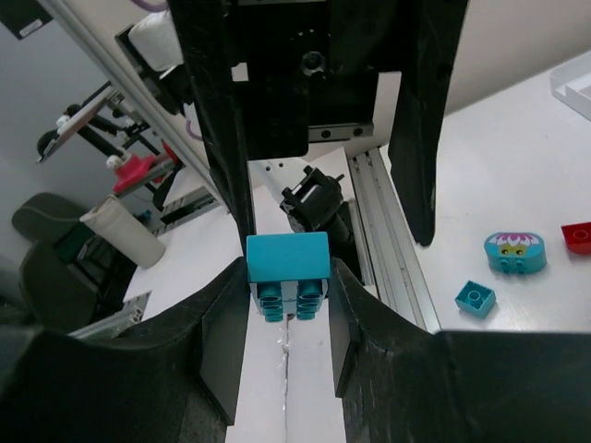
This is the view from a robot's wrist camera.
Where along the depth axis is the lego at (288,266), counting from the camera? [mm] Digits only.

135

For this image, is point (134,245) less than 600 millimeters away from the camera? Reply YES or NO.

NO

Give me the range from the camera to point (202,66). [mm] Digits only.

144

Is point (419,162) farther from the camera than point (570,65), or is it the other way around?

point (570,65)

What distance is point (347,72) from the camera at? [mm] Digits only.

182

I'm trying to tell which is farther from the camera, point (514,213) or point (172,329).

point (514,213)

